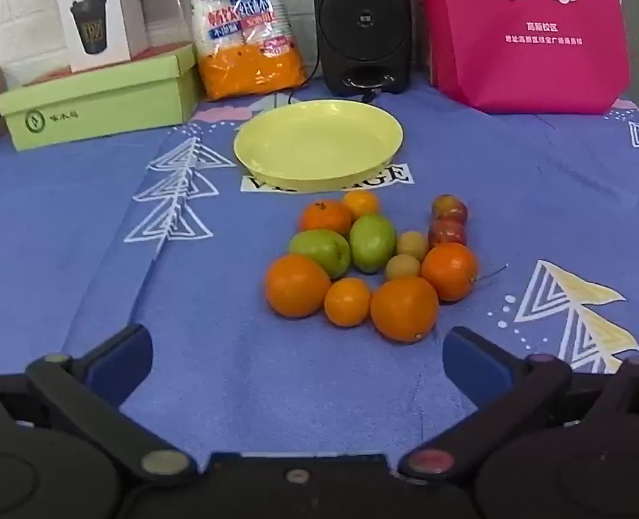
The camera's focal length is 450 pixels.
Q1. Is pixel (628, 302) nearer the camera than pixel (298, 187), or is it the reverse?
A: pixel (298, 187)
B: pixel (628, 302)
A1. B

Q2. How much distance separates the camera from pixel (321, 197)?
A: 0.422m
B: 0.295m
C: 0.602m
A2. A

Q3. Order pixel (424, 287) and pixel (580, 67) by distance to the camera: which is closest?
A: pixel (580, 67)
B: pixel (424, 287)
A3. B

